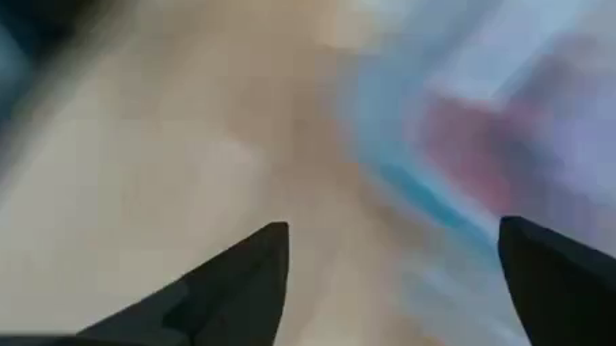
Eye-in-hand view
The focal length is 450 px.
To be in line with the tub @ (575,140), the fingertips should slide 12.8 cm right.
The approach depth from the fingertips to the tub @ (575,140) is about 17.1 cm.
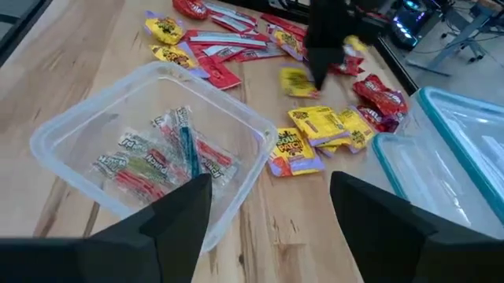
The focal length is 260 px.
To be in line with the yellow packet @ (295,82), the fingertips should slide 7.1 cm right.
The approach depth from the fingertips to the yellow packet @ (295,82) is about 38.7 cm.
